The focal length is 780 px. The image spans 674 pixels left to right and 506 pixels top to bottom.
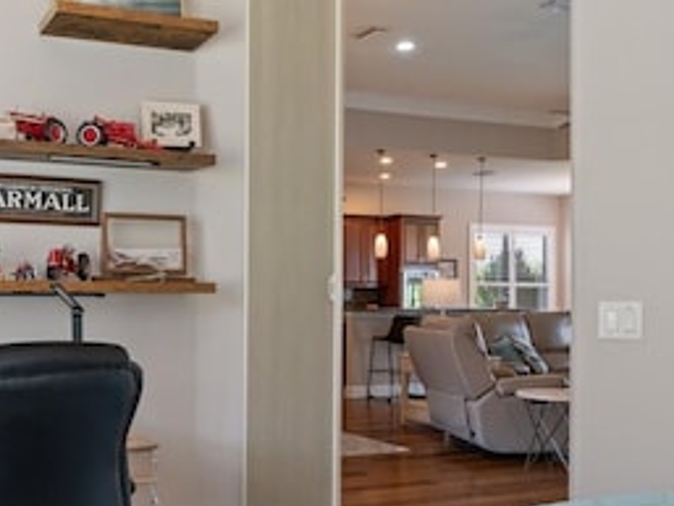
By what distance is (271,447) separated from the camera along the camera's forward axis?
2.78 meters

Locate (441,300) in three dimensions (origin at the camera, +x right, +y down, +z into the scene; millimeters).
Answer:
(1256, 636, 10850)

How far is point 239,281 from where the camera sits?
2.90 metres

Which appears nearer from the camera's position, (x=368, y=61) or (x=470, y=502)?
(x=470, y=502)

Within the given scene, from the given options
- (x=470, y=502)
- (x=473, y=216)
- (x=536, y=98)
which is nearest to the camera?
(x=470, y=502)

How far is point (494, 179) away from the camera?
11.2 meters

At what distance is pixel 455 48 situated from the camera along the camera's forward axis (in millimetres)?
5864

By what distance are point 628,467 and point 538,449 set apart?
3.59 meters

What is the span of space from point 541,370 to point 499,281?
571cm

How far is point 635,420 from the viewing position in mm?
2674

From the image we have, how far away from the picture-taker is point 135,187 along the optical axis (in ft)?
9.25

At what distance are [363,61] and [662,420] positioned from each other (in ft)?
13.1

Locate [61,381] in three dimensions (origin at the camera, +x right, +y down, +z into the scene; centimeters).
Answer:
(-55, 26, 150)

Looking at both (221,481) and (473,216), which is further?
(473,216)

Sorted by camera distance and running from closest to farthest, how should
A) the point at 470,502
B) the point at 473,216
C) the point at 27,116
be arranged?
1. the point at 27,116
2. the point at 470,502
3. the point at 473,216

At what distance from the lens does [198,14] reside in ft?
9.74

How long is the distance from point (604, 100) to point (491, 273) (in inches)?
378

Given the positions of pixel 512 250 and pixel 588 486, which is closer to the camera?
pixel 588 486

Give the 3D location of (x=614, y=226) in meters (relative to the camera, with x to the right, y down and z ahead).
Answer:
(0.81, -0.07, 2.72)

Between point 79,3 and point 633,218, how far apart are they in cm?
187

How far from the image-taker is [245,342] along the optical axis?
2.86 meters

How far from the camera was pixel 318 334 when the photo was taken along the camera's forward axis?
2791 mm

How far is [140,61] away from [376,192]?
27.3 ft
